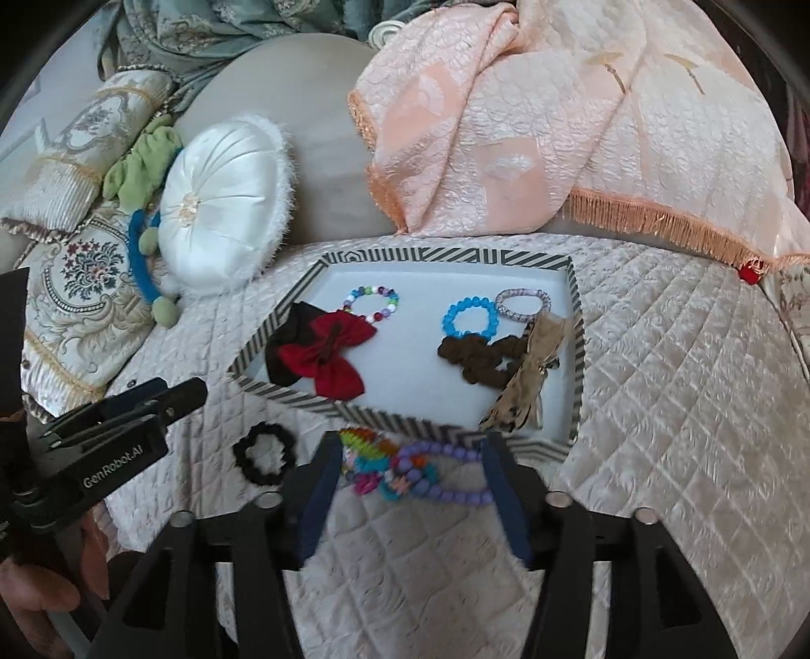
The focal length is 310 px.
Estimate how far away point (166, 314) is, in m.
0.491
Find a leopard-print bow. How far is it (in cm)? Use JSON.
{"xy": [531, 379], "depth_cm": 21.4}
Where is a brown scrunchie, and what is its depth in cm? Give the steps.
Pixel: (476, 357)
Edge pixels: (480, 385), (482, 337)
Size in the image = sqrt((482 - 480)^2 + (385 - 337)^2) = 48 px
Actual size: about 4.2 cm
Depth = focal length * actual size / size in the image = 310 * 4.2 / 48 = 27.1 cm
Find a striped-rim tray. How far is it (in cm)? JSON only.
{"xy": [574, 324], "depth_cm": 24.1}
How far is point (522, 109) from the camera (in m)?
0.305
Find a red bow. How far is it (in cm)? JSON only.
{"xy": [329, 352], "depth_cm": 28.0}
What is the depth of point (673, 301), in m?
0.268
